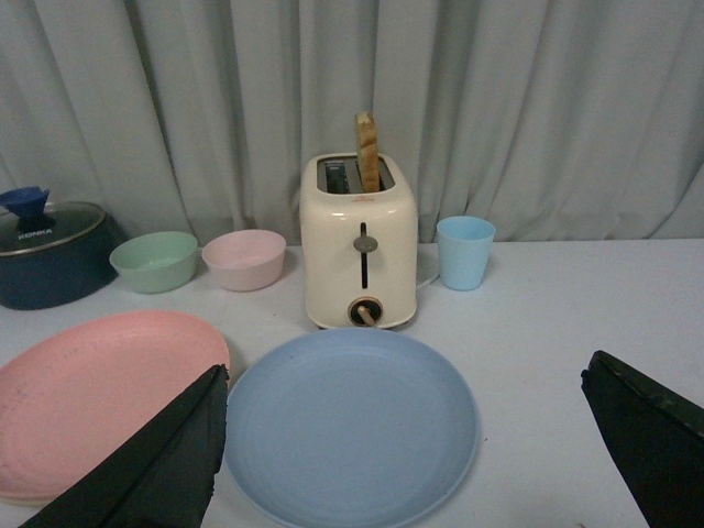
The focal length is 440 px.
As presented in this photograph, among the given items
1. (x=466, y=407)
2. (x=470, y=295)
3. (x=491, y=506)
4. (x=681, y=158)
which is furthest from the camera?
(x=681, y=158)

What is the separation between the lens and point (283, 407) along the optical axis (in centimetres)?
42.8

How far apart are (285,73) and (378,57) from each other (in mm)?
123

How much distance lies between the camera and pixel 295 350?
1.573 ft

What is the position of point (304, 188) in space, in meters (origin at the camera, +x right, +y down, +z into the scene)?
(-0.057, -0.095, 0.515)

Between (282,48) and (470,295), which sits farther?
(470,295)

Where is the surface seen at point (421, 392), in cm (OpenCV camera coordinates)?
(7.0, 12.4, 44.3)

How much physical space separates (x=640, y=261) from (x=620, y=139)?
0.194 meters

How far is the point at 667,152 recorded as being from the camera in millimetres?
647

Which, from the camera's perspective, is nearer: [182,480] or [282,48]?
[182,480]

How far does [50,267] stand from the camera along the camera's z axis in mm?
571

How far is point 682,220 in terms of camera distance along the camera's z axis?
2.355 ft

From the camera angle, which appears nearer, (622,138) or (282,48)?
(282,48)

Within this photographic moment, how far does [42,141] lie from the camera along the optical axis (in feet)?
2.041

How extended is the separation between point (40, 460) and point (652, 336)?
2.151 ft

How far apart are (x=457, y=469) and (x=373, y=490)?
7.0 cm

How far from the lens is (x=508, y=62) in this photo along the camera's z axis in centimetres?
55.6

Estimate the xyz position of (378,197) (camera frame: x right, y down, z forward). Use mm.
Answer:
(28, -77, 470)

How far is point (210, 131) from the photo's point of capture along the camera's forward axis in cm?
60.4

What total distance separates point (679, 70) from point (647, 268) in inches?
10.92

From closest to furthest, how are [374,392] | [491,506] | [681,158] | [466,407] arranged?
[491,506]
[466,407]
[374,392]
[681,158]

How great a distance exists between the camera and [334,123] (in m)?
0.608

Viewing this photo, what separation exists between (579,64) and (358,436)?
0.548 meters
